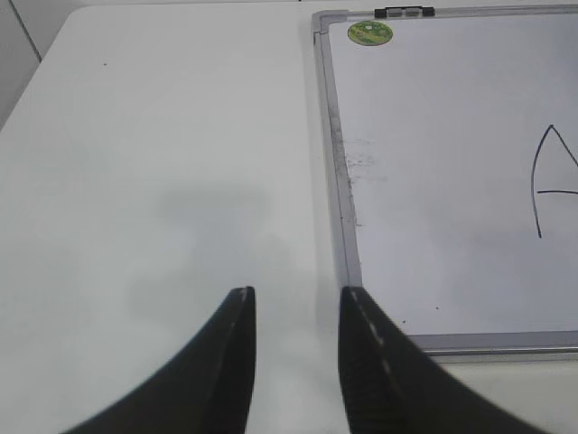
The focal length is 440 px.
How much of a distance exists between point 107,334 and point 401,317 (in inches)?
8.40

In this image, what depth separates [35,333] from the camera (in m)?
0.327

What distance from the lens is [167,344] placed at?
1.044 feet

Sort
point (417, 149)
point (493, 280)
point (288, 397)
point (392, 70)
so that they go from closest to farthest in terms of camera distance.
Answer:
point (288, 397) < point (493, 280) < point (417, 149) < point (392, 70)

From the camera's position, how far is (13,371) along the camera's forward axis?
1.015 ft

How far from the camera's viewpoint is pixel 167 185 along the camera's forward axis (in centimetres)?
41.4

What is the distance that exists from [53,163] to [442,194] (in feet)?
1.211

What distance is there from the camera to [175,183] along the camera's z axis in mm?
415

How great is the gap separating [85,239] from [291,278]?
0.179 metres

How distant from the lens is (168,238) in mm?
376

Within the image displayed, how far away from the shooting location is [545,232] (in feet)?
1.190

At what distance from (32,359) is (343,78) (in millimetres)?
395

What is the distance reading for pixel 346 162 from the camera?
42.1cm

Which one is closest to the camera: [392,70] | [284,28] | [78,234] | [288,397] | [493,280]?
[288,397]

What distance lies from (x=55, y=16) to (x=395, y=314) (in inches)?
22.46

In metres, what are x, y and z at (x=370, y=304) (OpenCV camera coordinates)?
(0.019, 0.024, 0.104)

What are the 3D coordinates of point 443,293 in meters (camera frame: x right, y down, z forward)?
(0.116, 0.068, 0.333)

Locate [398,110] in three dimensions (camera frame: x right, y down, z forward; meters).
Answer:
(0.114, -0.095, 0.463)

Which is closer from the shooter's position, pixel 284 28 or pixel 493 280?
pixel 493 280

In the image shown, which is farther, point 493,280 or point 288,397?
point 493,280

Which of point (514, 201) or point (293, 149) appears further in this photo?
point (293, 149)

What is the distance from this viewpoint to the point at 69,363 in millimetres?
312

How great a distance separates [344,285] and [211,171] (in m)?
0.171
